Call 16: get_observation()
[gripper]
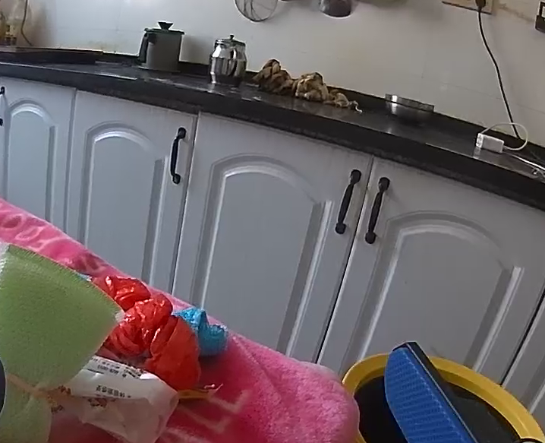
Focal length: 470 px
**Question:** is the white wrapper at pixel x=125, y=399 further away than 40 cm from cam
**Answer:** no

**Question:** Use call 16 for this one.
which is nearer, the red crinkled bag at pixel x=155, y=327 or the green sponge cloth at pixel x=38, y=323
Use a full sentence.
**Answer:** Comparing the red crinkled bag at pixel x=155, y=327 and the green sponge cloth at pixel x=38, y=323, the smaller distance from the camera belongs to the green sponge cloth.

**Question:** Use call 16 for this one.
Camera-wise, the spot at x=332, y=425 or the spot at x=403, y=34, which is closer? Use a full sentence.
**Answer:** Comparing the spot at x=332, y=425 and the spot at x=403, y=34, the smaller distance from the camera belongs to the spot at x=332, y=425.

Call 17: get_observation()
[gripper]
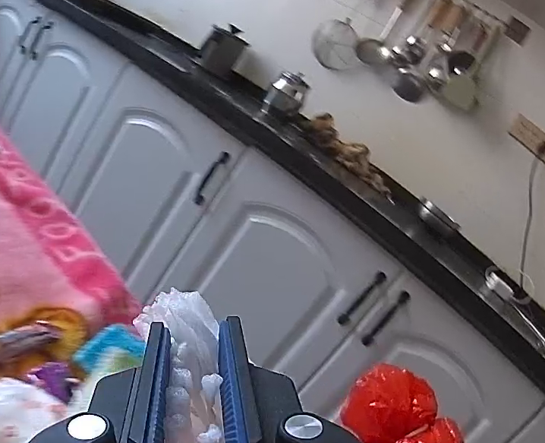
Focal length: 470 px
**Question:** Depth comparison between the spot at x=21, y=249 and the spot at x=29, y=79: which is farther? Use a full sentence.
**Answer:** Seen from the camera, of the spot at x=21, y=249 and the spot at x=29, y=79 the further one is the spot at x=29, y=79.

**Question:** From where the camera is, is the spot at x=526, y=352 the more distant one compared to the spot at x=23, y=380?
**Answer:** yes

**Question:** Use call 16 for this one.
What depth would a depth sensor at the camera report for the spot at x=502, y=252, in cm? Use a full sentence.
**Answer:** The spot at x=502, y=252 appears at a camera distance of 77.7 cm.

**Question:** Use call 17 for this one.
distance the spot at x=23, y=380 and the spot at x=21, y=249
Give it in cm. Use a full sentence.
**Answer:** A straight line from the spot at x=23, y=380 to the spot at x=21, y=249 would be 16.7 cm long.

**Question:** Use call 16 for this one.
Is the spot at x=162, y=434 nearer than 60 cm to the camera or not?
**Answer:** yes

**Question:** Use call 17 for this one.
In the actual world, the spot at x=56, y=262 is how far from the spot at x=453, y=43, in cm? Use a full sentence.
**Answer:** A string stretched from the spot at x=56, y=262 to the spot at x=453, y=43 would measure 127.4 cm.

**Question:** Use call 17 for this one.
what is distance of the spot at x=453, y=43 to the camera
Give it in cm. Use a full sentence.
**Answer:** The spot at x=453, y=43 has a depth from the camera of 126.9 cm.

